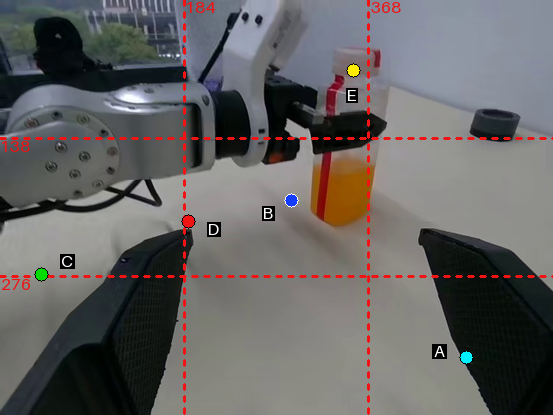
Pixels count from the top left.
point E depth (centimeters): 26
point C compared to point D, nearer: point C
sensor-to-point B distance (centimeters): 39
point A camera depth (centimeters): 8
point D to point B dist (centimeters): 12
